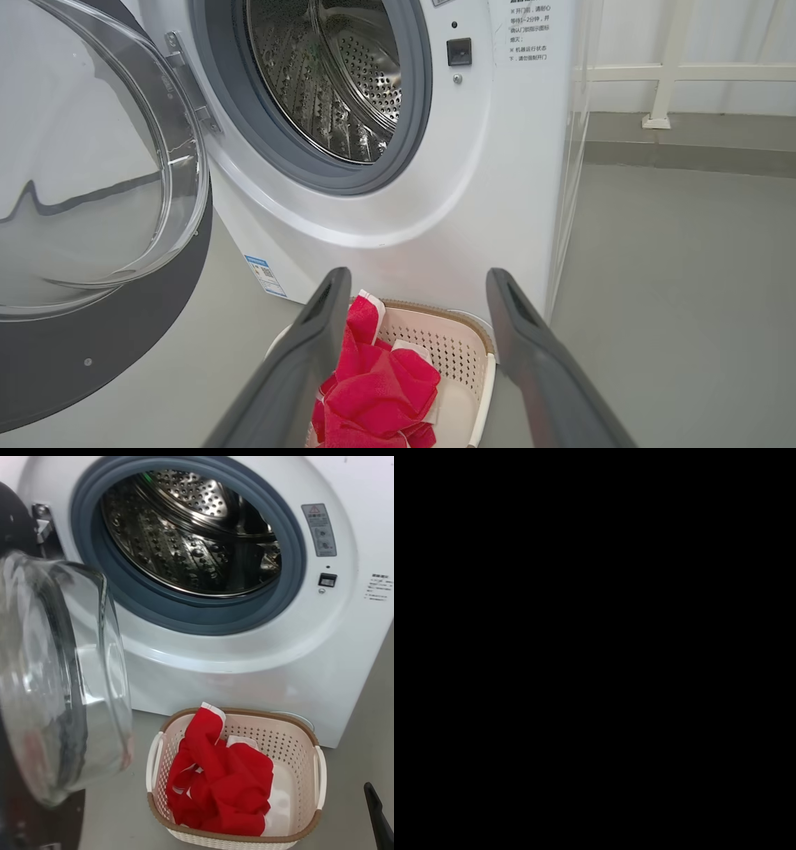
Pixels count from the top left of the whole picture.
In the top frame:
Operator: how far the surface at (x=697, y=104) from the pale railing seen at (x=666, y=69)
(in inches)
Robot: 10.2 inches
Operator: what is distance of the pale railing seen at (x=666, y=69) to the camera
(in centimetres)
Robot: 100.1 centimetres
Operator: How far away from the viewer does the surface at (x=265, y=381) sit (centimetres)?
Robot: 6.9 centimetres
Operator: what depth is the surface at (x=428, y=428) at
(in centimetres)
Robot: 48.5 centimetres
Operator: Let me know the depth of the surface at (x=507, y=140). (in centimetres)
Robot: 34.1 centimetres
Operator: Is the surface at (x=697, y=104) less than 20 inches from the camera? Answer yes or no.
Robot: no
